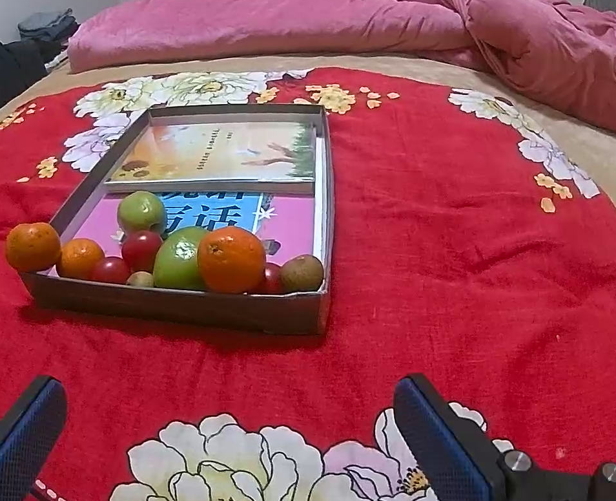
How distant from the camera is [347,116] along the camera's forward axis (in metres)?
0.47

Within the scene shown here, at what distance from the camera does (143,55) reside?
2.423 feet

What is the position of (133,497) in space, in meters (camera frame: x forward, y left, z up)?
(0.160, 0.084, -0.128)

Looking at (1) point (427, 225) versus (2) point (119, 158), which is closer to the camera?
(1) point (427, 225)

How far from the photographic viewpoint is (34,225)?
226 millimetres

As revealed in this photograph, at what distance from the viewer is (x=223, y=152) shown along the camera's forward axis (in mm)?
402

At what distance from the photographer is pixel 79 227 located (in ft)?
1.04

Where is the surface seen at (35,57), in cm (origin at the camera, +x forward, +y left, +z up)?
(130.0, 116.4, 89.4)

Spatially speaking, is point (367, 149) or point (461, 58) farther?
point (461, 58)

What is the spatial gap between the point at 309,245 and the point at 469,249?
13.2 cm

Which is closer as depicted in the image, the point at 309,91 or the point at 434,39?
the point at 309,91

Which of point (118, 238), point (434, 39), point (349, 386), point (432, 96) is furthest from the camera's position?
point (434, 39)

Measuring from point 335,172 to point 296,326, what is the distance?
18.9 centimetres

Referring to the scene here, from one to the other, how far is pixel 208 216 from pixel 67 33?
87.40 inches

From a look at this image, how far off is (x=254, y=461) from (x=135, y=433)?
6.9 centimetres

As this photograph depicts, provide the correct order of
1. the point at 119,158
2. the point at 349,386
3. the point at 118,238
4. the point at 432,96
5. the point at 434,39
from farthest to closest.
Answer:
the point at 434,39 → the point at 432,96 → the point at 119,158 → the point at 118,238 → the point at 349,386

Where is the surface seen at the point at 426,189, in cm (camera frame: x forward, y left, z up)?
(35.7, -11.2, 5.6)

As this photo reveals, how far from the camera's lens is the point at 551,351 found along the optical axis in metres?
0.22

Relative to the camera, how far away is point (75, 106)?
521 millimetres

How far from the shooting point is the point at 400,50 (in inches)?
29.83

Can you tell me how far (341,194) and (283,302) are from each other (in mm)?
155

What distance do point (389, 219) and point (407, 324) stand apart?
0.11m

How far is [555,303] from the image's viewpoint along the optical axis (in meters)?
0.26
